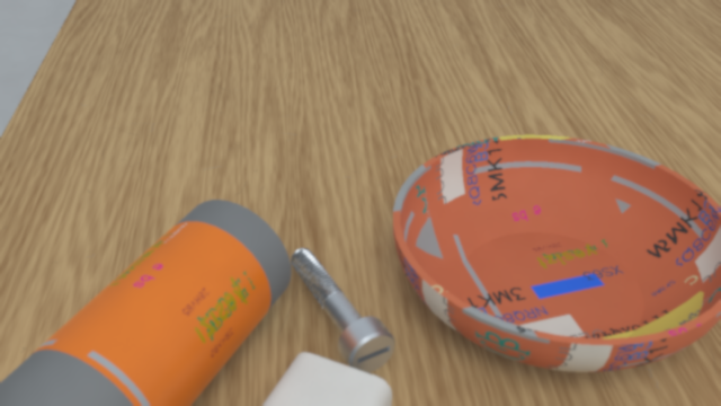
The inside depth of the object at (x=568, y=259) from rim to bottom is 3 centimeters.
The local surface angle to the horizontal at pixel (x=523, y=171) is 59°.
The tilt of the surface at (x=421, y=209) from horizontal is 62°.
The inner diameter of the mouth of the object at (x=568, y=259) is 12 centimeters.
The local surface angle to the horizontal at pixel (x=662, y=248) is 41°.
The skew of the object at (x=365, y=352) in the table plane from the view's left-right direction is 62°.
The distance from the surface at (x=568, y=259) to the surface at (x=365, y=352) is 10 centimeters.
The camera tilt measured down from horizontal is 36°.
